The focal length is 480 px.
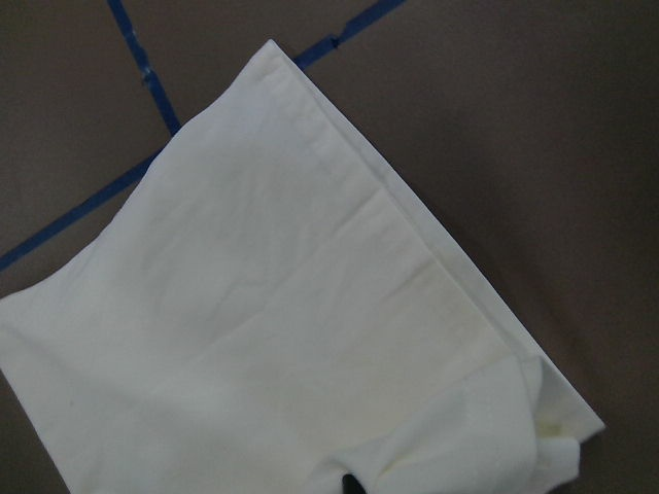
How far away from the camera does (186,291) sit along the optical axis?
0.318m

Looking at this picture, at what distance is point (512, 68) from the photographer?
0.270 meters

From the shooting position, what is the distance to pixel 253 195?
30.9cm

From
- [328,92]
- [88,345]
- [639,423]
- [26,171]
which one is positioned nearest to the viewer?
[639,423]

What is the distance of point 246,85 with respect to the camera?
1.023 feet

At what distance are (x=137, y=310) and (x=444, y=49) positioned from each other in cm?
26.0

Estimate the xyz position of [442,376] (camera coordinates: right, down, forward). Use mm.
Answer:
(63, 74, 271)

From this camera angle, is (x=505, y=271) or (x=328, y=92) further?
(x=328, y=92)

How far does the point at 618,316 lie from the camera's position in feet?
0.826

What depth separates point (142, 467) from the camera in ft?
1.072

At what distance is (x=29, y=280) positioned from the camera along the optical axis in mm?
363

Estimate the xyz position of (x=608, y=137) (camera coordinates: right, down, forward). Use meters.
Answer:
(0.149, -0.058, 0.256)

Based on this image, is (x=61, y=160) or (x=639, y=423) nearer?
(x=639, y=423)

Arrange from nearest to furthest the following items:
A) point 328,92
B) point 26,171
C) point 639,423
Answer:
point 639,423 < point 328,92 < point 26,171

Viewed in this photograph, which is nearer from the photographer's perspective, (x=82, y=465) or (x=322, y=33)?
(x=322, y=33)

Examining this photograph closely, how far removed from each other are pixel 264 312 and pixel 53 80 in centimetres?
24.7

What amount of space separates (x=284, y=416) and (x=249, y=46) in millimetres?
241

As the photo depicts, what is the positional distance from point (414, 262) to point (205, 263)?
137 millimetres

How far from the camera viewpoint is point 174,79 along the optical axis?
13.08 inches

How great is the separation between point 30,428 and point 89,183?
19.1 centimetres

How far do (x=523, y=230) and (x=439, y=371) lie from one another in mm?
93

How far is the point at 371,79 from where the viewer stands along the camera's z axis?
293 millimetres

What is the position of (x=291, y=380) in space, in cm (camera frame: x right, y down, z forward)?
(-2.4, 8.4, 29.6)
